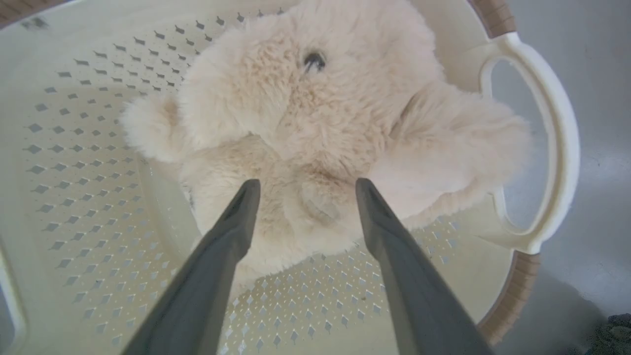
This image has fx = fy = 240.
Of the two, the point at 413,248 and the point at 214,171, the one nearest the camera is the point at 413,248.
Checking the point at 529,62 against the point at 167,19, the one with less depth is the point at 529,62.
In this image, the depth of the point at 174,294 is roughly 5.9cm.
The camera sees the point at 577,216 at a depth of 29.2cm.
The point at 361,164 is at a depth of 12.0cm.
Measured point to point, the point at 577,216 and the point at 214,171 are 42.8cm apart.
